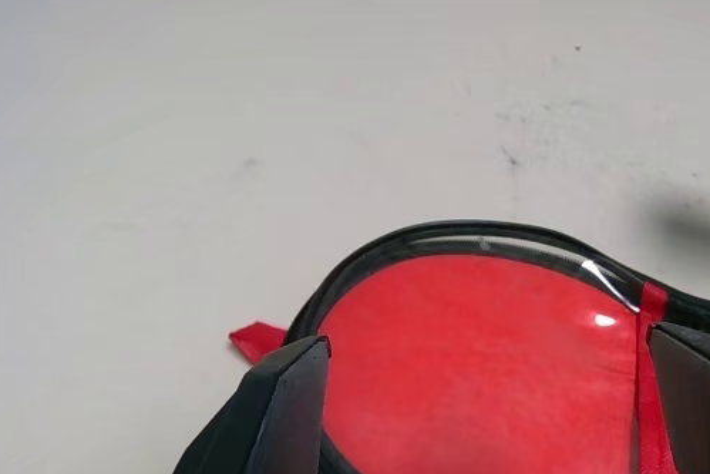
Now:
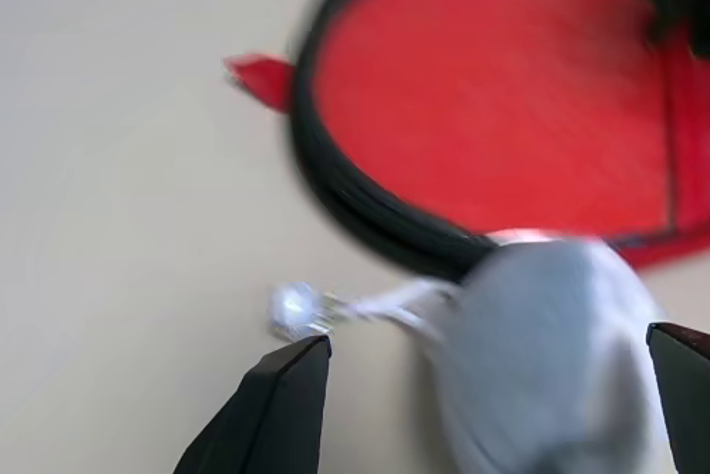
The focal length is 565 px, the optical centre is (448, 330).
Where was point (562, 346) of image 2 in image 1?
out of view
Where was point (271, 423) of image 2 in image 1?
on the gripper
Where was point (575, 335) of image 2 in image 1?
out of view
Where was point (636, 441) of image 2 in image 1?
out of view
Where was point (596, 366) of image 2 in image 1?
out of view
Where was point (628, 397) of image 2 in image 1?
out of view
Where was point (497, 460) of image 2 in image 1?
out of view
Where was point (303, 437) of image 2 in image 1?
on the gripper
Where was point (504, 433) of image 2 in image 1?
out of view
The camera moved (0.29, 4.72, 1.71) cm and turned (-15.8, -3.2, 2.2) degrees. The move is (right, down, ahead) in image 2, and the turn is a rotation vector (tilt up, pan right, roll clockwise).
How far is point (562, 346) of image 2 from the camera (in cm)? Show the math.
Same point in image 1: out of view, so can't triangulate
Depth ≈ 14.3 cm
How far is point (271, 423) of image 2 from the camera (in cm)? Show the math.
Same point in image 1: it moves with the camera, so can't triangulate
Depth ≈ 9.2 cm
